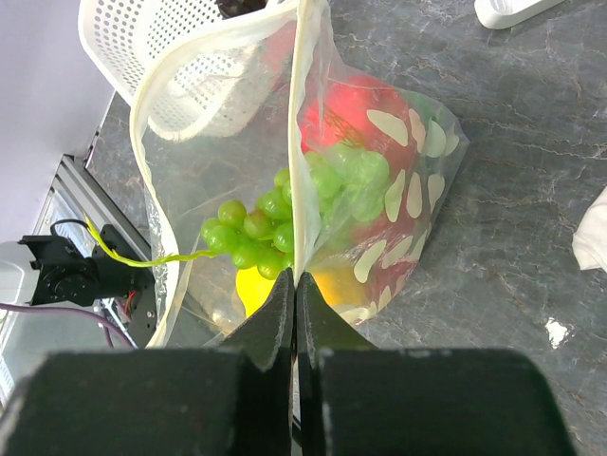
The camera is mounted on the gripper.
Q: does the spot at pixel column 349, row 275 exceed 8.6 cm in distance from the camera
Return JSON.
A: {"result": true}
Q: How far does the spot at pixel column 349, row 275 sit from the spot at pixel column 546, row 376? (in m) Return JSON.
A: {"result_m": 0.209}
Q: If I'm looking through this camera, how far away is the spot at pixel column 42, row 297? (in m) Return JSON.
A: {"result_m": 0.445}
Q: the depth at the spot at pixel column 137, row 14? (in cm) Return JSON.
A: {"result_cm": 57.5}
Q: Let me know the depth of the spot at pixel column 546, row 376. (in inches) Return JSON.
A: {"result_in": 11.5}
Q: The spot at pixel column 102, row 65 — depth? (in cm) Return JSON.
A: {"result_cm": 49.6}
